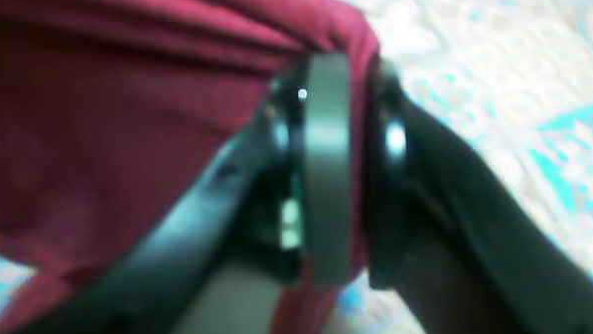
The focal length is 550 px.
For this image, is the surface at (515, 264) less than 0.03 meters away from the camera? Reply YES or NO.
NO.
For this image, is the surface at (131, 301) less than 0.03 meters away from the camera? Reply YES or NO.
NO.
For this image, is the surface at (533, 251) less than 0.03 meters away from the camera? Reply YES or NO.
NO.
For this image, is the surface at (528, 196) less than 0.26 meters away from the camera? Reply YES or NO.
NO.
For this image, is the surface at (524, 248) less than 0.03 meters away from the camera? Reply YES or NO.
NO.
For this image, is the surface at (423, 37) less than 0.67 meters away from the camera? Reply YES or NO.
YES.
